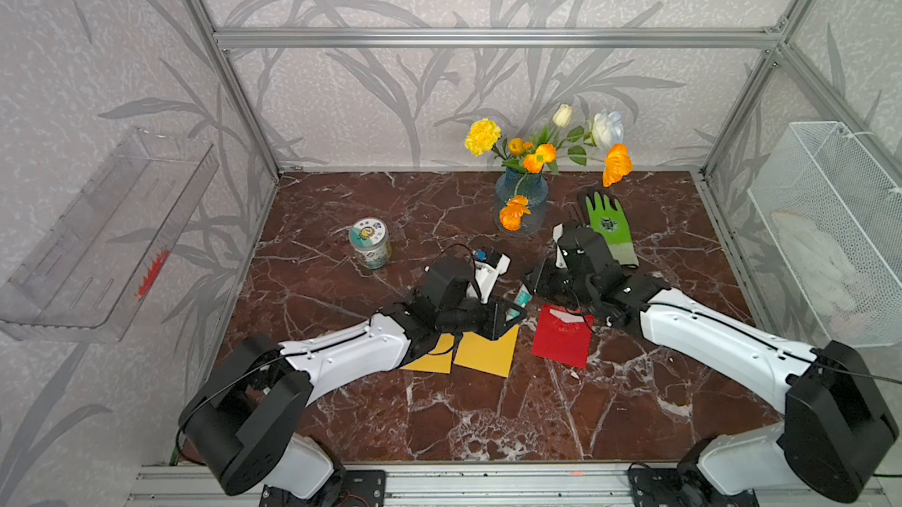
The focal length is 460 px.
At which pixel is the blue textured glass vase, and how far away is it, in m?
(533, 186), 1.014 m
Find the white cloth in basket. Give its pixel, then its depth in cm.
(816, 261), 78.3 cm
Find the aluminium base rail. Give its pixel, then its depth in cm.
(148, 495), 76.2 cm
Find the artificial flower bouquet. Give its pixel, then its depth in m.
(604, 140), 0.832 m
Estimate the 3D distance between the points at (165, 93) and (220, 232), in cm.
32.6
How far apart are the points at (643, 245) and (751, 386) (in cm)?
60.5
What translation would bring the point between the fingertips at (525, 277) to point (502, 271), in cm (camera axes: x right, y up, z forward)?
-4.8, 2.1, -7.6
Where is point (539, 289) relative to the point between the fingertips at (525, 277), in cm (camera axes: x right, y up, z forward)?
1.2, -0.4, -10.8
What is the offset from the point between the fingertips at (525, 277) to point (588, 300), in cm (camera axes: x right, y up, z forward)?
7.3, -0.9, -17.7
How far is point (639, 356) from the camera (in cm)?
90.6
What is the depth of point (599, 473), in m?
0.786
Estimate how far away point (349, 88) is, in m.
1.079
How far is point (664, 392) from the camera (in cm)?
85.9
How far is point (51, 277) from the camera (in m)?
0.615
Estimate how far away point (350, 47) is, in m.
1.002
